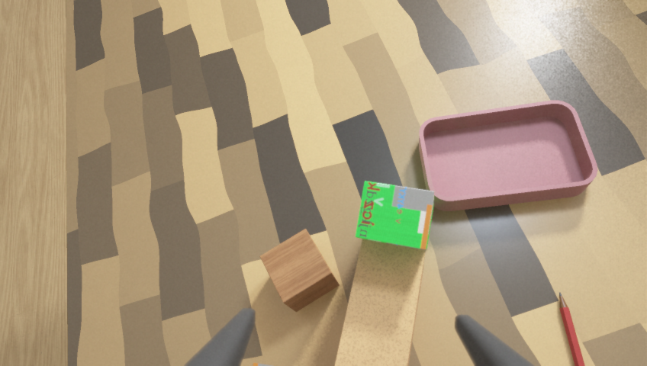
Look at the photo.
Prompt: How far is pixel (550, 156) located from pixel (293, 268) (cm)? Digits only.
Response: 27

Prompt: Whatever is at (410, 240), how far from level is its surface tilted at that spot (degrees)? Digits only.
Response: 18

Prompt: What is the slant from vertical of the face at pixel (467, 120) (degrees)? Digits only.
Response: 0

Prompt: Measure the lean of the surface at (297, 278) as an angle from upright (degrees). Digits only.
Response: 90

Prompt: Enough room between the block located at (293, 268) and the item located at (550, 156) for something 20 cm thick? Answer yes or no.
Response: no

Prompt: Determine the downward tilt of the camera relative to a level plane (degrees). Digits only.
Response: 62

